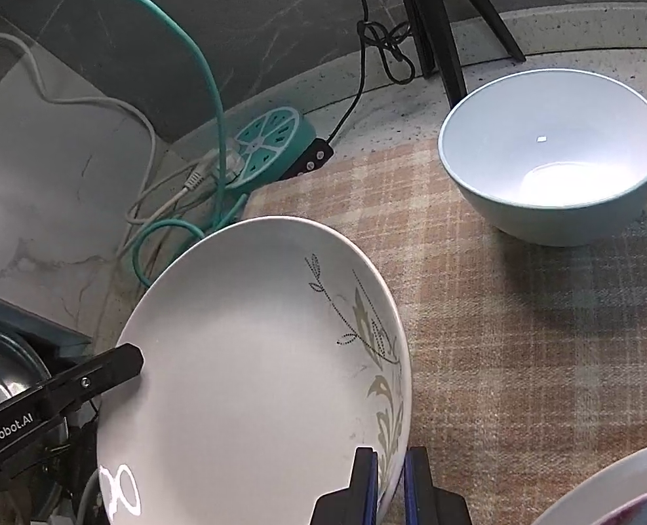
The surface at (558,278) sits 7.0 inches from the camera.
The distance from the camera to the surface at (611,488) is 4.0 inches.
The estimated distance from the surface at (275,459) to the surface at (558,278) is 6.4 inches.
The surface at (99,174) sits 17.8 inches from the camera.
